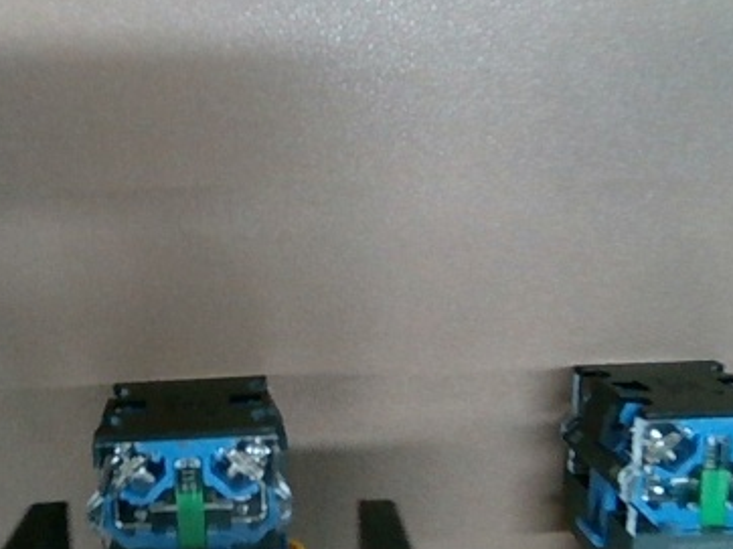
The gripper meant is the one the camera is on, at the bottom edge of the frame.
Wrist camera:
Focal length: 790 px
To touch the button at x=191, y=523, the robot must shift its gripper 0.002 m to the left, 0.016 m up and 0.027 m back.
